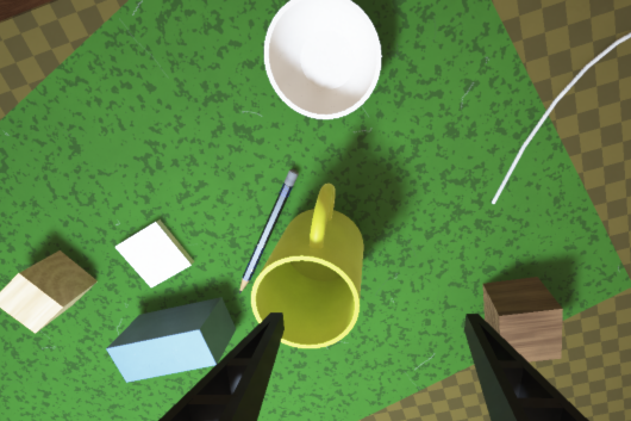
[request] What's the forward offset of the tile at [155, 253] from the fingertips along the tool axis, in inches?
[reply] 7.7 inches
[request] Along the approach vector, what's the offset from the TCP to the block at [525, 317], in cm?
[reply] 15.0 centimetres
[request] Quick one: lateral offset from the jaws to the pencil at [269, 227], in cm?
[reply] 9.2 centimetres to the left
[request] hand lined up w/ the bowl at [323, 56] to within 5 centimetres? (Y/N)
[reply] N
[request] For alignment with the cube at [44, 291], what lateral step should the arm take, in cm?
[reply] 27.9 centimetres to the left
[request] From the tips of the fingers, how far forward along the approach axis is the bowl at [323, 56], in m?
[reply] 0.197 metres
